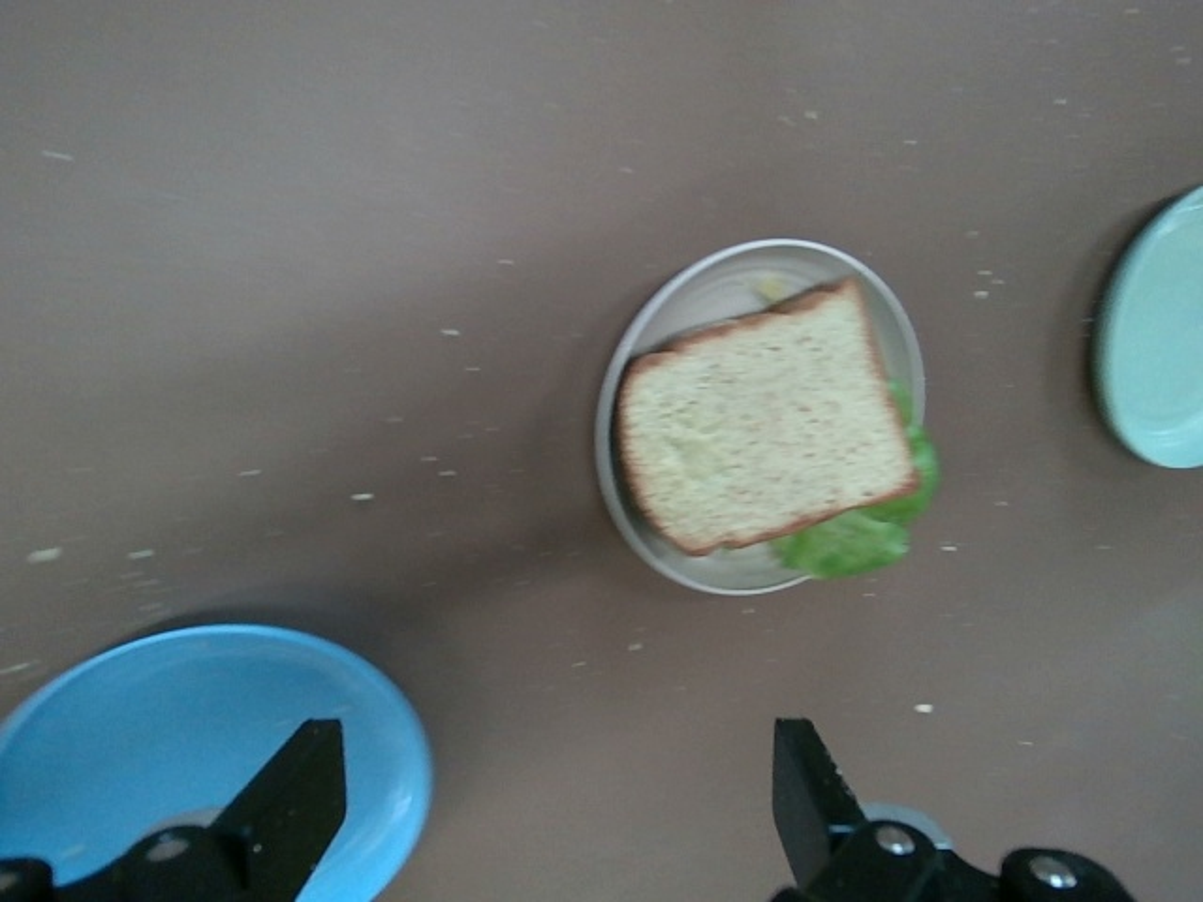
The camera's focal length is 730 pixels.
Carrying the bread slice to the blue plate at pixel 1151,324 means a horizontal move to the right in the frame.
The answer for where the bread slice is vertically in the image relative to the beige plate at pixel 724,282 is down.
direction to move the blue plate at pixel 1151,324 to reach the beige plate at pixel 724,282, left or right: left
